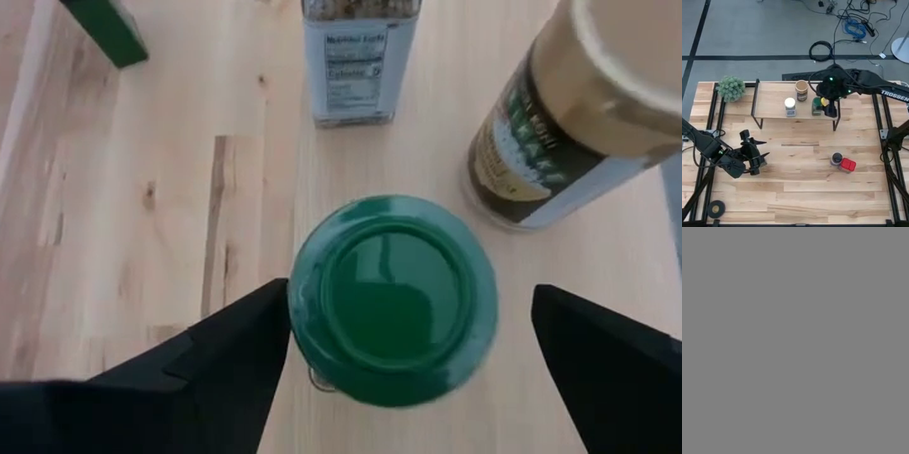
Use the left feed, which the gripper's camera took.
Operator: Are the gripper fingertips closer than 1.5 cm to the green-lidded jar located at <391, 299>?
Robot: No.
